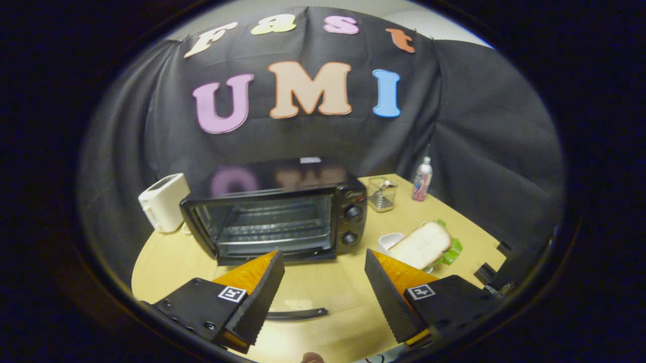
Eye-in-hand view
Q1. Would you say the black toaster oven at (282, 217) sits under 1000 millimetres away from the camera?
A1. Yes

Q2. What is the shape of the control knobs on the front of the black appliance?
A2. Round

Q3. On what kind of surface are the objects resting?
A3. A light wooden table

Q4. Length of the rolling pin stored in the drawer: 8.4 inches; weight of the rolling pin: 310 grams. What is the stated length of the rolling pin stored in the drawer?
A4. The stated length of the rolling pin is 8.4 inches.

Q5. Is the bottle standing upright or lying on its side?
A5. The bottle is standing upright.

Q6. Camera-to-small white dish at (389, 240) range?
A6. The depth is 360 millimetres.

